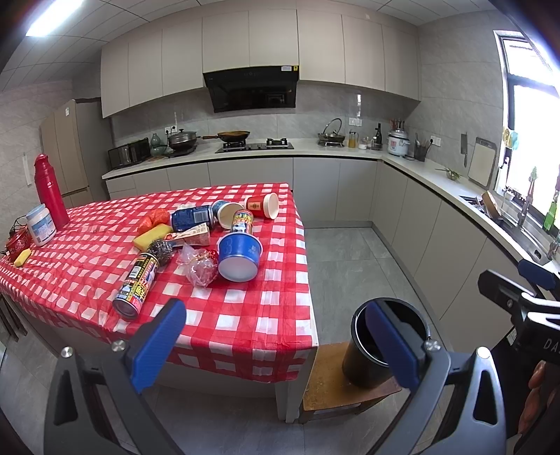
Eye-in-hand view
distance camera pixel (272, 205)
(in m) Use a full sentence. In this image, the depth of pixel (272, 205) is roughly 0.570m.
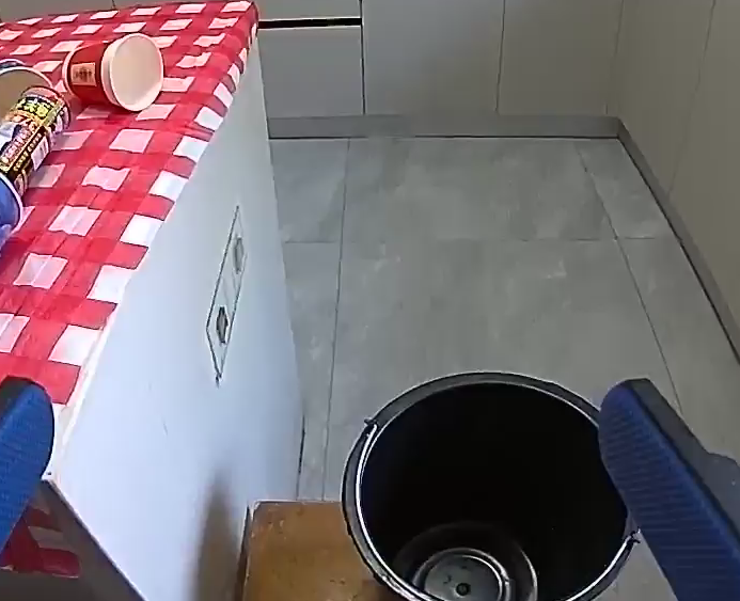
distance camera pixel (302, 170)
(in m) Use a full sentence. In this image, the depth of pixel (302, 170) is roughly 2.007m.
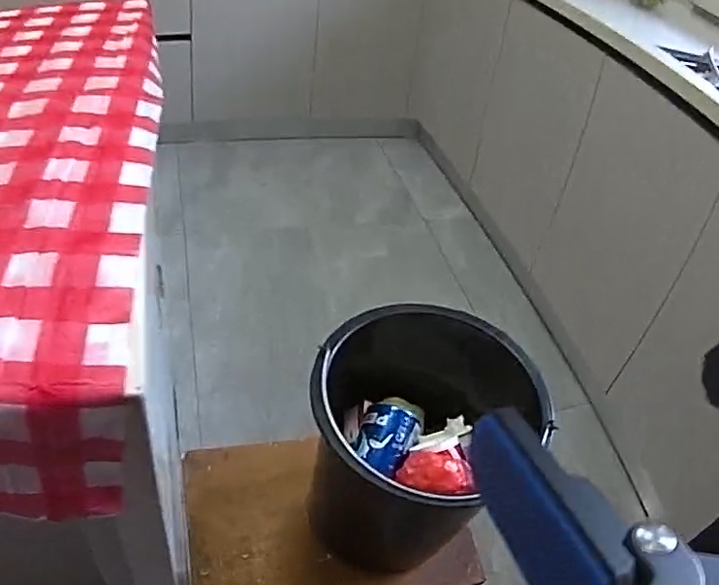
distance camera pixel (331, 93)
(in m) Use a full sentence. In this image, the depth of pixel (331, 93) is roughly 2.083m.
